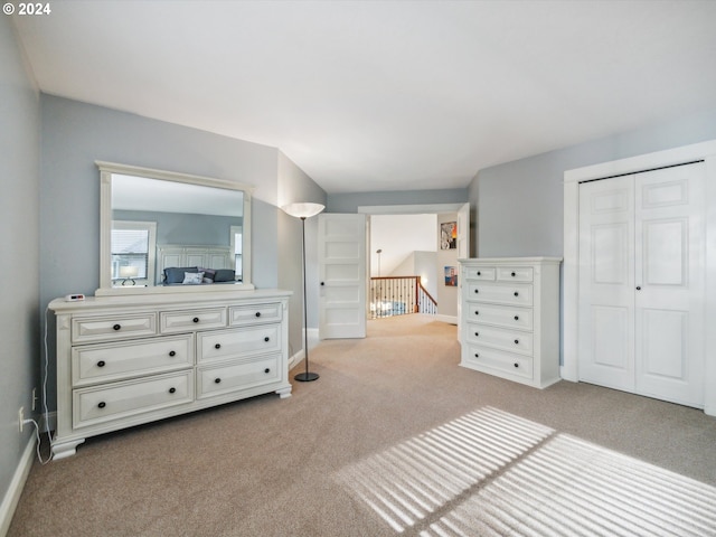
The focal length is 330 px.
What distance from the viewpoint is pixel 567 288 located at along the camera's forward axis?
10.8 feet

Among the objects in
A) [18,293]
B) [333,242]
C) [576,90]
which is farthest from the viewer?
[333,242]

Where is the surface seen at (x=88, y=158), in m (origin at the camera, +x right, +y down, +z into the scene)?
(-1.98, -0.81, 2.41)

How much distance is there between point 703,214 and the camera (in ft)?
8.32

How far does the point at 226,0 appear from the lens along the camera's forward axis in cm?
148

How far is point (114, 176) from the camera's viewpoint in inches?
97.3

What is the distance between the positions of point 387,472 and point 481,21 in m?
2.37

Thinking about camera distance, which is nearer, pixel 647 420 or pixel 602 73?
pixel 602 73

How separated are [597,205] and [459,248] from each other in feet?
7.21

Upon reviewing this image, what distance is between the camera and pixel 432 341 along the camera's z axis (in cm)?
492

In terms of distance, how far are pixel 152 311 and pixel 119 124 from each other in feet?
4.92

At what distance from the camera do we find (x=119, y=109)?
2.50 m

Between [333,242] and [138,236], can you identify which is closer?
[138,236]

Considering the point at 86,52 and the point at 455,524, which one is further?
the point at 86,52

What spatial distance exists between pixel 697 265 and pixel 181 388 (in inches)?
158

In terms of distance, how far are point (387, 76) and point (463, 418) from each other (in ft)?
7.96

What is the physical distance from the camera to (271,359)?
2.74m

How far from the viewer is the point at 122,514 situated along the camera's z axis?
4.84 ft

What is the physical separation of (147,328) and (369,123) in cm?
231

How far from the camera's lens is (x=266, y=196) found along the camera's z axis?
3.27 meters

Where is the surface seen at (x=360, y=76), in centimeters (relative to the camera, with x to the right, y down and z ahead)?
(2, -122, 208)

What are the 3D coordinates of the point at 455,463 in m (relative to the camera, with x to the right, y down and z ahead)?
(0.56, 1.11, 1.86)

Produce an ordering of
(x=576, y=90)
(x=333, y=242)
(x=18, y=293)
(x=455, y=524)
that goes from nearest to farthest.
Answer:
(x=455, y=524) → (x=18, y=293) → (x=576, y=90) → (x=333, y=242)
